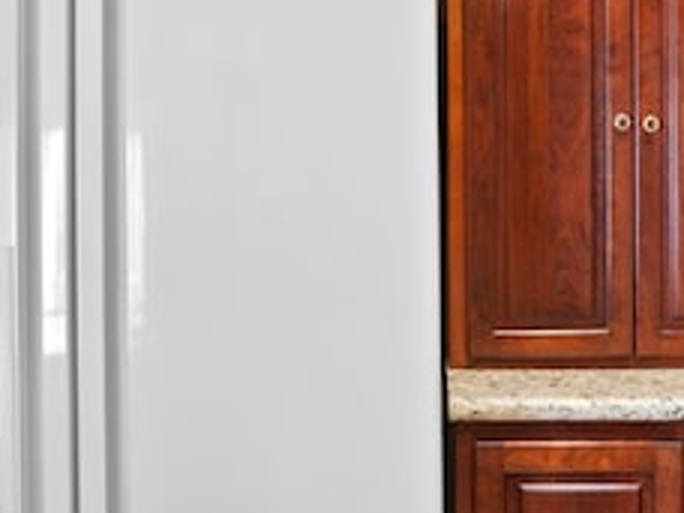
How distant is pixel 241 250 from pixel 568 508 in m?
0.77

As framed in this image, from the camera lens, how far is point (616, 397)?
2.07m

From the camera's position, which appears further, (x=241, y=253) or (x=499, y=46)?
(x=499, y=46)

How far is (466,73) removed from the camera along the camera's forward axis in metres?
2.24

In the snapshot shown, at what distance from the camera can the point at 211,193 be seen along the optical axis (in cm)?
181

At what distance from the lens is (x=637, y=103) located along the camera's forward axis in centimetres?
222

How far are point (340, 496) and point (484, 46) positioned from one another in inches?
35.5

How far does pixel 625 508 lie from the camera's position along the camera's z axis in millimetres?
2089

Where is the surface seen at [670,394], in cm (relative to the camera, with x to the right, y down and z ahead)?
(58, 24, 207)

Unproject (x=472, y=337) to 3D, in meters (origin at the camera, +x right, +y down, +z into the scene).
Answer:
(0.26, 0.15, 2.29)

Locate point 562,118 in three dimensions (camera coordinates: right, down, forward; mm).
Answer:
(428, -267, 2239)

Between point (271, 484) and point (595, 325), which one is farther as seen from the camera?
point (595, 325)

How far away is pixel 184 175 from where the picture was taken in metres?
1.81

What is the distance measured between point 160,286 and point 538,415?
2.31 ft

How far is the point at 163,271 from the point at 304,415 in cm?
31

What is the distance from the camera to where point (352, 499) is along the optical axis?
1841mm

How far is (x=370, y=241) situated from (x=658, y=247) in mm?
712

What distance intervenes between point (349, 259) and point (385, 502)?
1.24 ft

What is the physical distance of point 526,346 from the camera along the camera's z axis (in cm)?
228

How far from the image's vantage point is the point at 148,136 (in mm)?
1807
